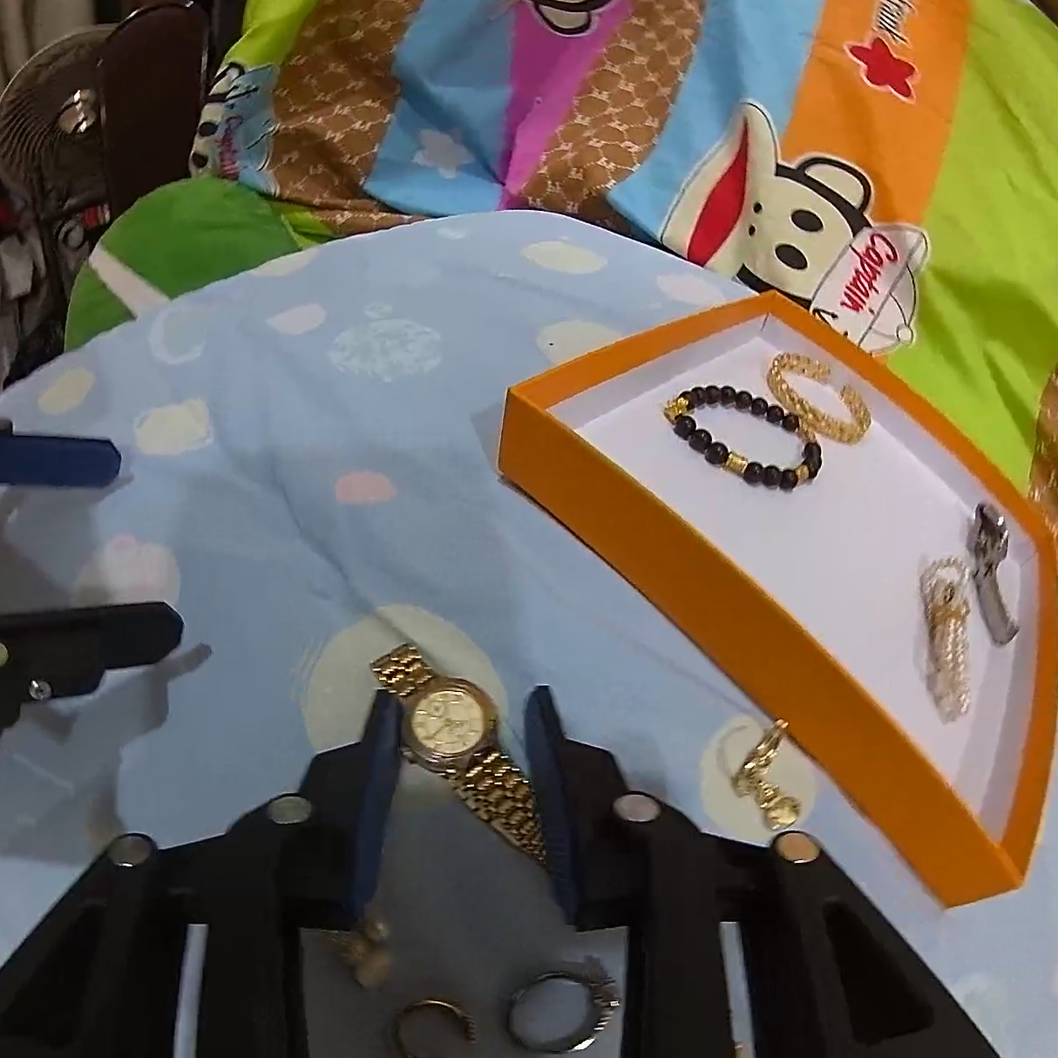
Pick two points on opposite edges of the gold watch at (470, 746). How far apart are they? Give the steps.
Real size: about 1.9 cm
Endpoints: (445, 778), (497, 715)
Size in pixels = sqrt((497 - 445)^2 + (778 - 715)^2) = 82 px
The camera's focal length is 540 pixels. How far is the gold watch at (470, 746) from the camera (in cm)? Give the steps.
Distance = focal length * real size / size in pixels = 540 * 1.9 / 82 = 12.5 cm
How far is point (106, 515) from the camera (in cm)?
15.8
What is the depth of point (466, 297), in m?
0.25
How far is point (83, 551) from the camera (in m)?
0.15
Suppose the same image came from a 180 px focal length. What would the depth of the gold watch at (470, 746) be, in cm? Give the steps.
Distance = focal length * real size / size in pixels = 180 * 1.9 / 82 = 4.2 cm
